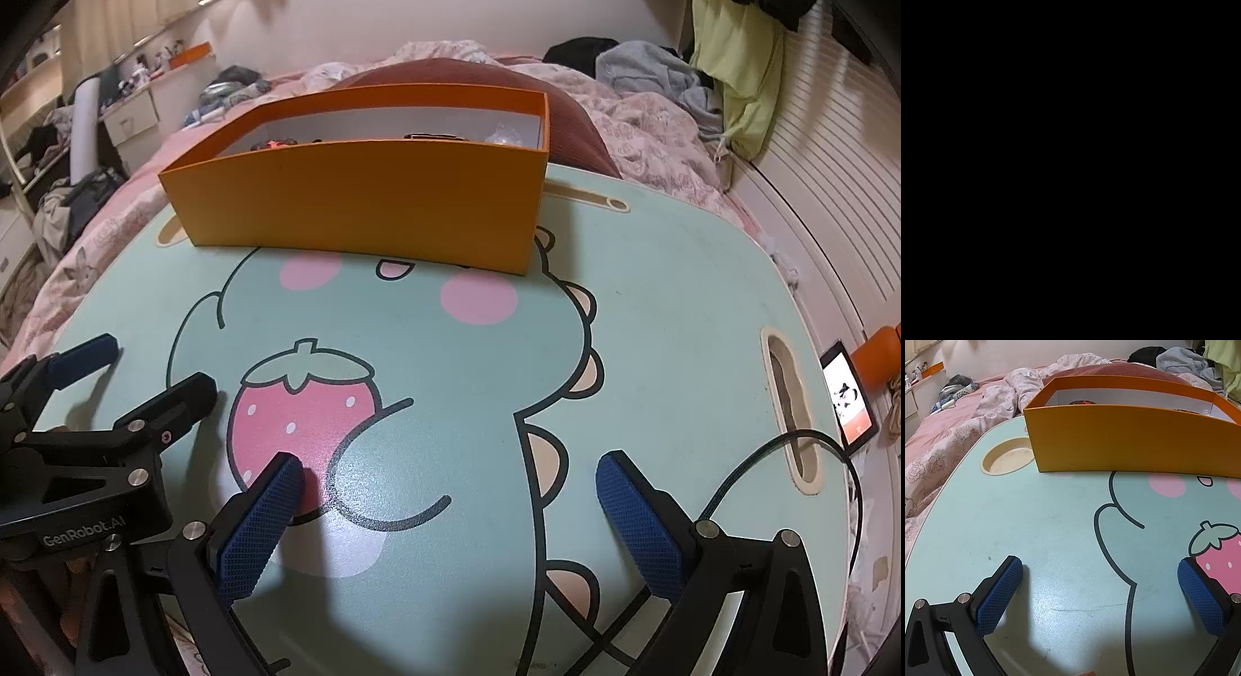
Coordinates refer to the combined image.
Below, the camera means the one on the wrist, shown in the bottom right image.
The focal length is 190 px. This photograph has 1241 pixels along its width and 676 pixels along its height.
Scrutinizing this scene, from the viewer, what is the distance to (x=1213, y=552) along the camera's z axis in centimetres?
10.6

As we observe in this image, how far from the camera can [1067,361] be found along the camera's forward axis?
67.1 centimetres

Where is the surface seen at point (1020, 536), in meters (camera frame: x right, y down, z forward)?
(-0.041, 0.021, 0.135)

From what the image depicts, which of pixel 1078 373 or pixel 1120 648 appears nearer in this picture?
pixel 1120 648

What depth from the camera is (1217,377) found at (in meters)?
0.57

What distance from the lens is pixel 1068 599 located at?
0.336 feet

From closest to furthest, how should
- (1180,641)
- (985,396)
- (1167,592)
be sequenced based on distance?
(1180,641), (1167,592), (985,396)

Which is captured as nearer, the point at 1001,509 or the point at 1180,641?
the point at 1180,641

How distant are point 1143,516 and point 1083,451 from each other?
7.5 centimetres

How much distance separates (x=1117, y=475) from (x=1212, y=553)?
4.27 inches

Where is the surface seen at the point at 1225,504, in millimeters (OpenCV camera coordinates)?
(144, -2, 132)

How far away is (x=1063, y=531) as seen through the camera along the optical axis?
0.442ft

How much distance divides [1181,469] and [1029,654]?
0.20 meters

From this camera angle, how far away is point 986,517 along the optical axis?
0.15 meters

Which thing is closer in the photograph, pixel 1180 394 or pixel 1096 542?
pixel 1096 542

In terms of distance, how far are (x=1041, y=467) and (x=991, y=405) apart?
0.47m

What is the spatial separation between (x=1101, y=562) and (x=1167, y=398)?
230mm

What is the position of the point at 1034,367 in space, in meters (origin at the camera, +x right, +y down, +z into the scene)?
(-0.308, -0.957, 0.985)

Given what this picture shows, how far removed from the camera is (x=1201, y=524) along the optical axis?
0.403ft

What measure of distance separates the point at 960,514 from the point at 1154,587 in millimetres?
175

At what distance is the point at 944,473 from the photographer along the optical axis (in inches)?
11.49

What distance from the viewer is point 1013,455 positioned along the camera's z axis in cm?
22.2

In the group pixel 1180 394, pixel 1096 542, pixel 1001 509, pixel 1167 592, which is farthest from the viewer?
pixel 1180 394
